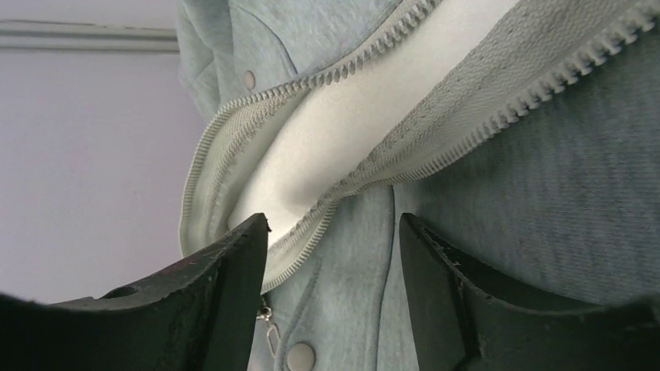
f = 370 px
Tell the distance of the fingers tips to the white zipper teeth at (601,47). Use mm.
108 millimetres.
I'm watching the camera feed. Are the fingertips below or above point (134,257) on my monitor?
Above.
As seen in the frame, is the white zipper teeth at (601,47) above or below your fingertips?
Above.
